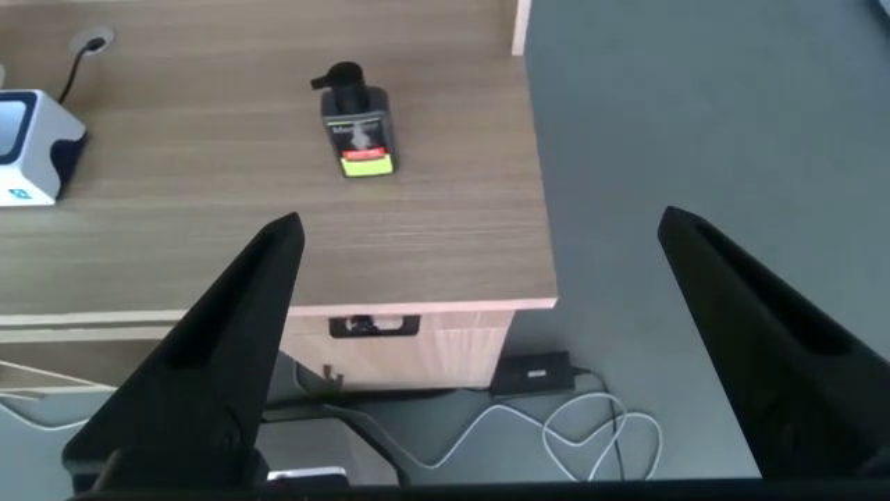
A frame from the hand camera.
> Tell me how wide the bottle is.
Something like 6.2 centimeters.
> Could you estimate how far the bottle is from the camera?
The bottle sits about 41.2 centimeters away.
